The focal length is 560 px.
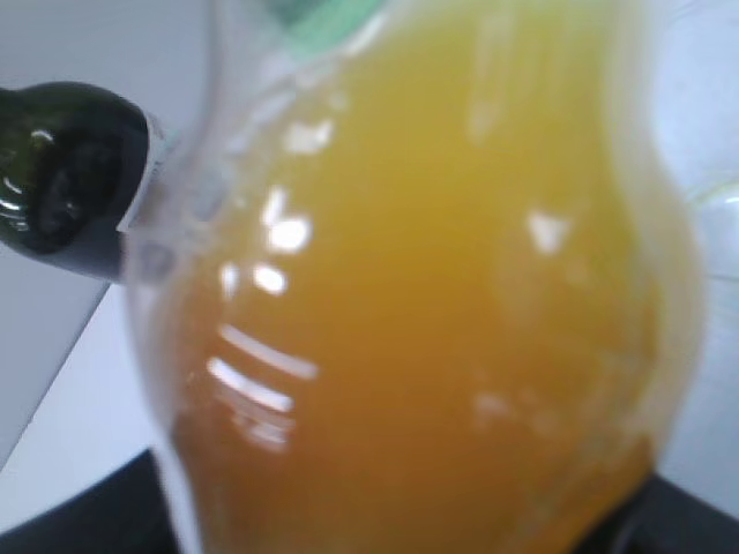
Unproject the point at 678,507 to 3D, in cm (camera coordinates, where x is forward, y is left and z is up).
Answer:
(7.1, -3.8, -3.0)

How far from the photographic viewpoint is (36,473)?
1.001 feet

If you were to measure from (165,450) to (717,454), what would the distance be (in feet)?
0.47

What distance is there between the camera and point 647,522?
0.220 feet

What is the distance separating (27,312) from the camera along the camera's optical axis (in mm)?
355

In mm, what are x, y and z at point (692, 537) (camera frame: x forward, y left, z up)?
(63, -35, -31)

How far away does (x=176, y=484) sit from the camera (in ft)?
0.25

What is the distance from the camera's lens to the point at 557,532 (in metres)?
0.09

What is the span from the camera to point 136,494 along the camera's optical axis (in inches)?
2.89

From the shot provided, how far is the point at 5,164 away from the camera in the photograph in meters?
0.19

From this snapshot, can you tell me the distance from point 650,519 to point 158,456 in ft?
0.22

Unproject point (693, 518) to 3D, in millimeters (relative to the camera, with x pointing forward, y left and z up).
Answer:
(68, -38, -31)

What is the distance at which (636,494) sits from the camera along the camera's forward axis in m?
0.07

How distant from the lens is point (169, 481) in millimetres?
76
